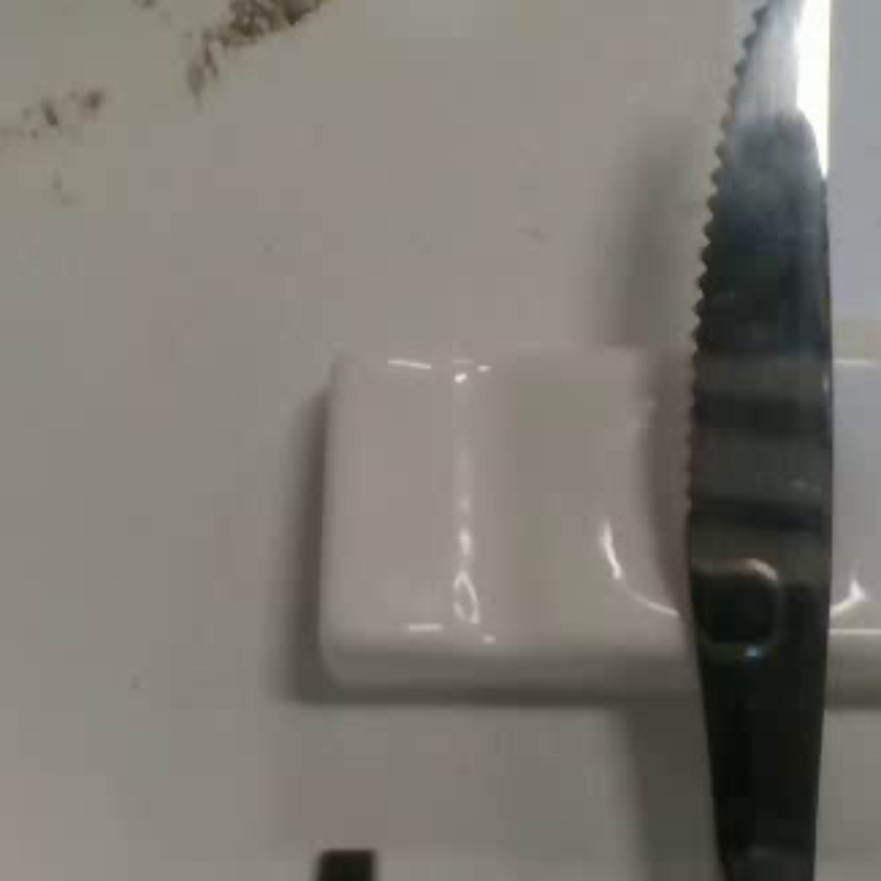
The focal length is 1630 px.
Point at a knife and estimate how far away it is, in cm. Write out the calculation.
Position in the image: (760, 456)
Opposite edges: (689, 584), (830, 584)
Apparent size = 830 - 689 = 141 px
Actual size ~ 1.7 cm
Distance = focal length * actual size / apparent size = 1630 * 1.7 / 141 = 19.7 cm
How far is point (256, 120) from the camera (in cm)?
23.0
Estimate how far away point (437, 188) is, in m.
0.228
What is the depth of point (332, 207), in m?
0.228
